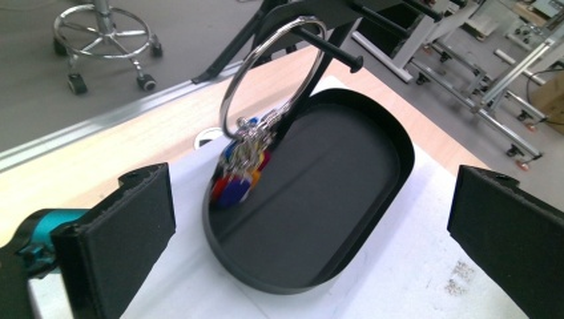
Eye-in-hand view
### Measure the width of the tray at (393, 142) from the image. (in inches) Format: JSON
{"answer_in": 5.1}

### Can you tell me whether the tray at (393, 142) or the hanging tags at (241, 173) is closer to the camera? Format: JSON
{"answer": "hanging tags"}

